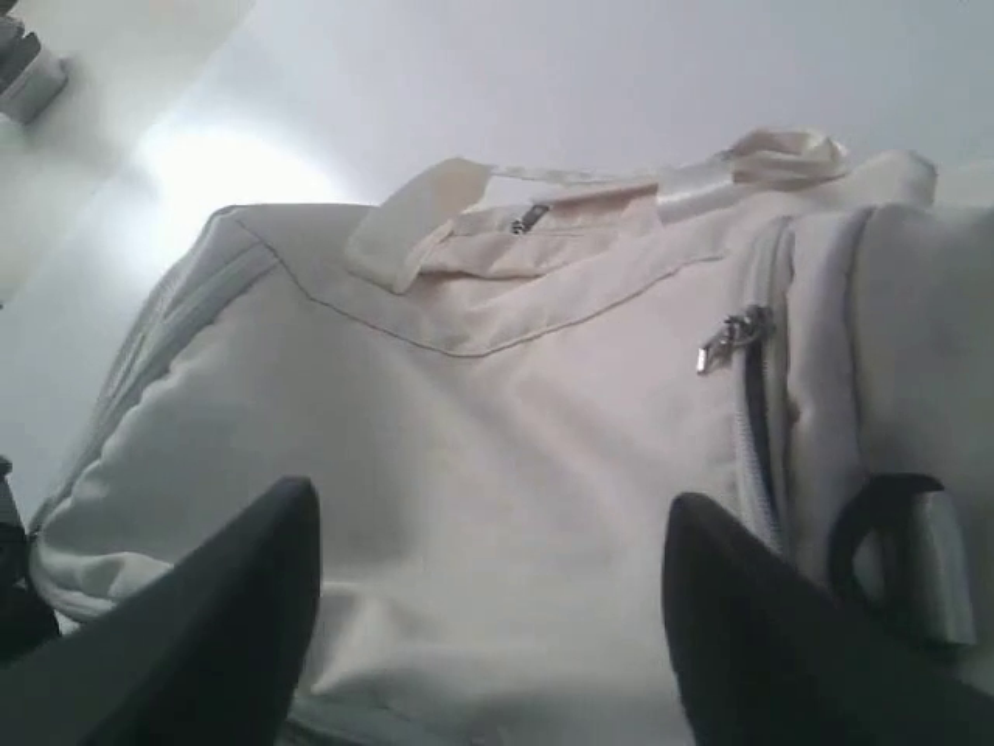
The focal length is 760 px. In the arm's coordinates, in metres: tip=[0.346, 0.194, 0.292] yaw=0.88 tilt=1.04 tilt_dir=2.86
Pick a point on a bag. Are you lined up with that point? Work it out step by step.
Bag: pixel (499, 387)
Going straight down, the gripper lands at: (853, 721)
Gap right in the picture: about -0.116 m
Gap up in the picture: about 0.145 m
Picture right, in the arm's axes = (cos(yaw), sin(yaw)) = (cos(0.88), sin(0.88)) = (0.637, 0.771)
Picture up, in the arm's axes = (-sin(yaw), cos(yaw)) = (-0.771, 0.637)
Move = gap right * picture right + gap up * picture up = -0.116 * (0.637, 0.771) + 0.145 * (-0.771, 0.637) = (-0.186, 0.003) m
New position = tip + move = (0.346, 0.194) + (-0.186, 0.003) = (0.160, 0.197) m
Length of the move = sqrt((-0.186)^2 + 0.003^2) = 0.186 m
Lined up (within 0.02 m)? 0.186 >= 0.02, so no
